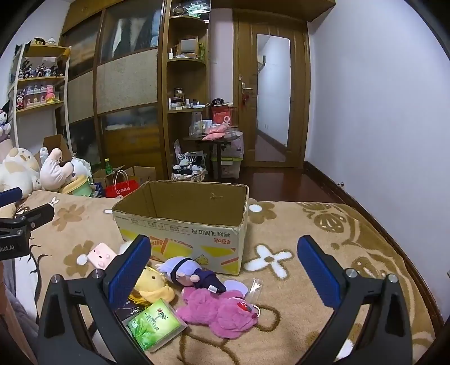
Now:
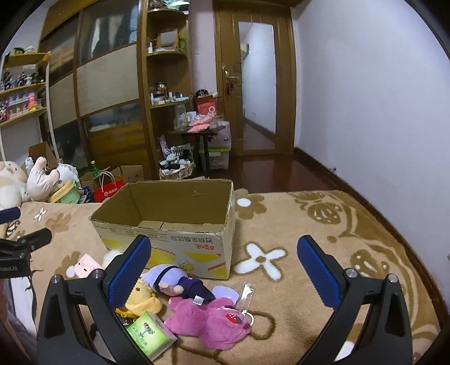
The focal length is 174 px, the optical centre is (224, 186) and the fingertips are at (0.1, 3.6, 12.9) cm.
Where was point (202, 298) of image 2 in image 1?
[215, 288]
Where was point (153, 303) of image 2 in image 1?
[167, 291]
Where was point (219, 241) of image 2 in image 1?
[236, 235]
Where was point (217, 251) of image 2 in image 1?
[233, 246]
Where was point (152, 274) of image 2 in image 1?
[169, 264]
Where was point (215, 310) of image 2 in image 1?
[227, 300]
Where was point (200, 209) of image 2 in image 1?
[215, 210]
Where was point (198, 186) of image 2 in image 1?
[214, 189]
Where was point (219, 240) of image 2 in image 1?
[236, 235]
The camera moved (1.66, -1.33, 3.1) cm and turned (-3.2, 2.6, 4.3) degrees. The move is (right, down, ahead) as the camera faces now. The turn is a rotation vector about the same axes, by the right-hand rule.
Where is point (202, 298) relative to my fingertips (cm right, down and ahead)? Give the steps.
Same point in image 1: (215, 288)
Lens distortion: too large to triangulate
Depth ~ 18.8 cm
Right of the camera ~ -2.8 cm
Down from the camera ~ 14.4 cm
Offset = (right, down, depth) - fingertips = (-2.8, 14.4, 18.8) - (0.1, 3.6, 12.9) = (-2.9, 10.8, 5.9) cm
Is that point where the fingertips would close? no
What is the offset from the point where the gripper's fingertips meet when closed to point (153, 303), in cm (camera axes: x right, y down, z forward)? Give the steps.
Same point in image 1: (167, 291)
Lens distortion: too large to triangulate
Depth ~ 19.1 cm
Right of the camera ~ -10.0 cm
Down from the camera ~ 16.7 cm
Offset = (right, down, depth) - fingertips = (-10.0, 16.7, 19.1) - (0.1, 3.6, 12.9) = (-10.1, 13.1, 6.2) cm
Is that point where the fingertips would close? no
